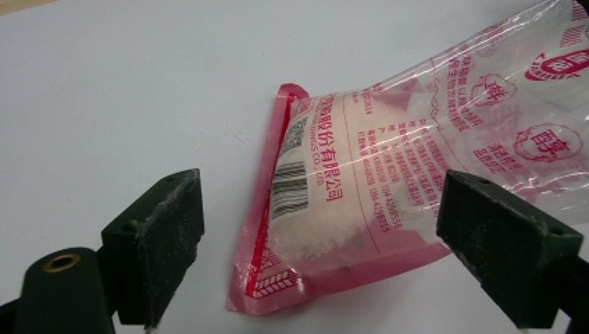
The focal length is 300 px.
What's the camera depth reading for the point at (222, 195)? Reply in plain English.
The estimated depth of the point at (222, 195) from the camera is 18cm.
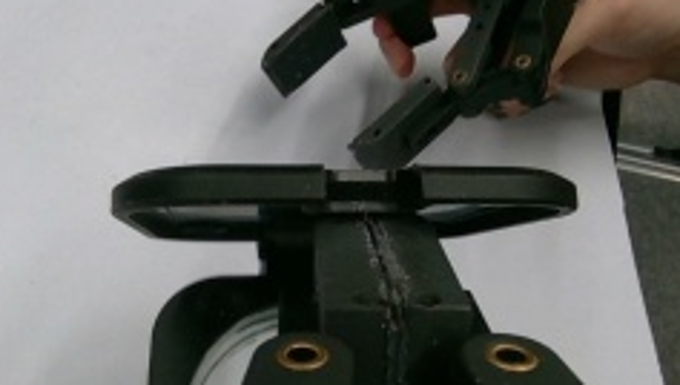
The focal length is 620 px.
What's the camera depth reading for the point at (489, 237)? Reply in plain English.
The estimated depth of the point at (489, 237) from the camera is 28cm.
